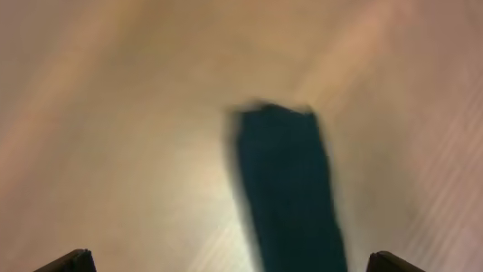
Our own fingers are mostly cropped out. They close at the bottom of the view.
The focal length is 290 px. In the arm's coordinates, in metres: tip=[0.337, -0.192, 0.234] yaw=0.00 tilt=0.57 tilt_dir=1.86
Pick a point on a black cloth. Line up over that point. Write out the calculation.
Black cloth: at (281, 158)
Spot straight below the gripper: (270, 214)
Offset right in the image ≈ 0.014 m
Offset up in the image ≈ 0.065 m
Image right, in the arm's axes = (cos(yaw), sin(yaw)) = (cos(0.00), sin(0.00)) = (1.000, 0.000)
Image up, in the arm's axes = (-sin(yaw), cos(yaw)) = (0.000, 1.000)
Move = offset right · image right + offset up · image up = 0.014 · (1.000, 0.000) + 0.065 · (0.000, 1.000) = (0.014, 0.065) m
Goal = tip + move = (0.337, -0.192) + (0.014, 0.065) = (0.351, -0.127) m
Distance to move = √(0.014² + 0.065²) = 0.066 m
Lined up to begin with (within 0.02 m)? 0.066 ≥ 0.02, so no
